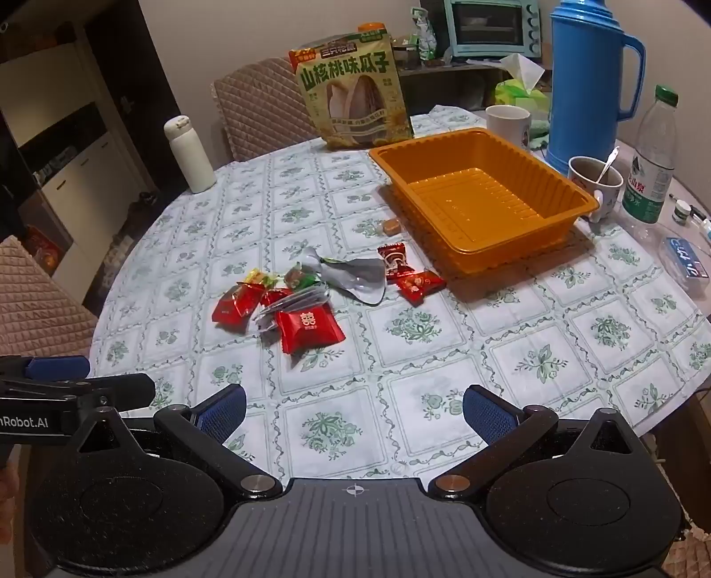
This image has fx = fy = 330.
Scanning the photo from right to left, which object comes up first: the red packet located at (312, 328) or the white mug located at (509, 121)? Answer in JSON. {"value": "the white mug"}
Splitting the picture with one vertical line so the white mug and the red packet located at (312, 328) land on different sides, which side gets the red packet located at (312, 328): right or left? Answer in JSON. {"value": "left"}
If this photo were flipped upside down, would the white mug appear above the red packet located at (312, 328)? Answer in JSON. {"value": "no"}
